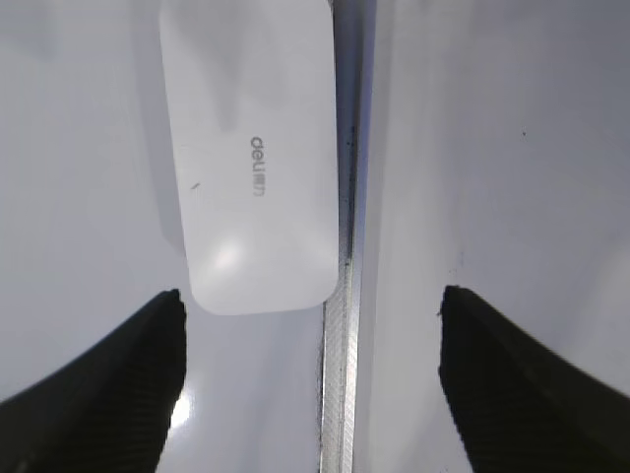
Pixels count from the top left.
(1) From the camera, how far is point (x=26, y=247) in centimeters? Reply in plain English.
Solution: Somewhere near 20.6 centimetres.
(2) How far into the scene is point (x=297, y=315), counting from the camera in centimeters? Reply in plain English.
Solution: It's 23.0 centimetres away.
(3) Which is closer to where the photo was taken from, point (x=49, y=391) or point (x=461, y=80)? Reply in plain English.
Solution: Point (x=49, y=391).
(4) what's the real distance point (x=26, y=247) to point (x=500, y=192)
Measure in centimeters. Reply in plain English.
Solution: Around 21.7 centimetres, point to point.
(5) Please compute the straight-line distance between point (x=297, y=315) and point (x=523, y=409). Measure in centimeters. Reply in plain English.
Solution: Roughly 15.7 centimetres.
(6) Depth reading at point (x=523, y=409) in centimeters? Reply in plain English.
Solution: That's 8.0 centimetres.
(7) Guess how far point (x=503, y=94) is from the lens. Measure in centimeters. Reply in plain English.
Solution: About 22.5 centimetres from the camera.
